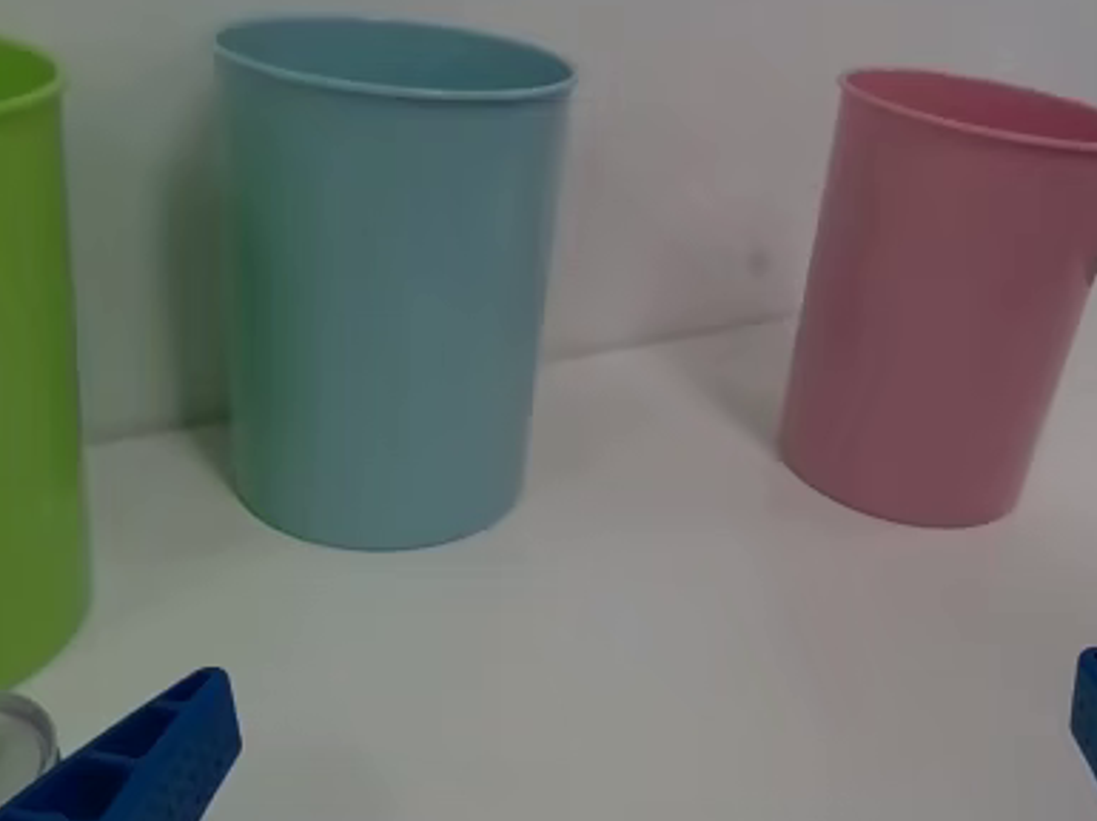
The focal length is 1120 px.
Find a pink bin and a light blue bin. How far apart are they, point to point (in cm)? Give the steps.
Pink bin: at (953, 297), depth ≈ 57.0 cm
Light blue bin: at (386, 277), depth ≈ 47.8 cm
Gap in the image plane ≈ 26.5 cm
Depth gap = 57.0 - 47.8 = 9.2 cm
Total distance = √(gap in the image plane² + depth gap²) = √(26.5² + 9.2²) = 28.1 cm
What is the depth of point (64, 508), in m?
0.434
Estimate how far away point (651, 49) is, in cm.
68.5
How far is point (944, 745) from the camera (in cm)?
46.1
